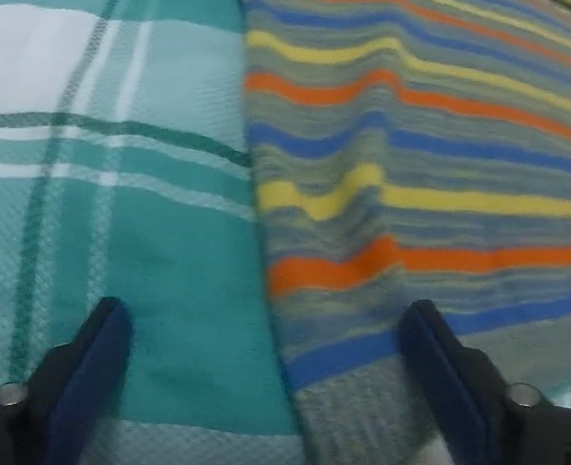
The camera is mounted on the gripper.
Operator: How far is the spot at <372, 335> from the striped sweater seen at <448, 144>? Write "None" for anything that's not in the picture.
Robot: ~9.4 centimeters.
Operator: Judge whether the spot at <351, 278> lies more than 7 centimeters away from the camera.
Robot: Yes.
